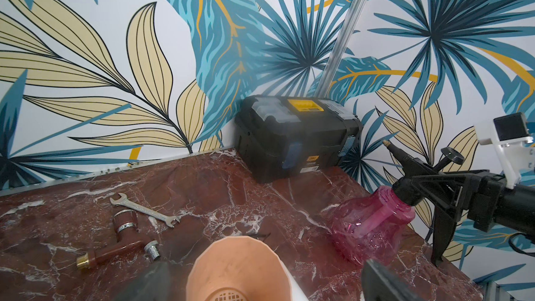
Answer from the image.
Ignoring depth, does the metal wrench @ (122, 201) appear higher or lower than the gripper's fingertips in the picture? Higher.
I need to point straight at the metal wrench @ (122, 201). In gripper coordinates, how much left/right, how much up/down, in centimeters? Left: 29.7 centimeters and down: 18.8 centimeters.
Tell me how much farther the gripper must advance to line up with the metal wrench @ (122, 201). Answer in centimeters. 27.4 centimeters.
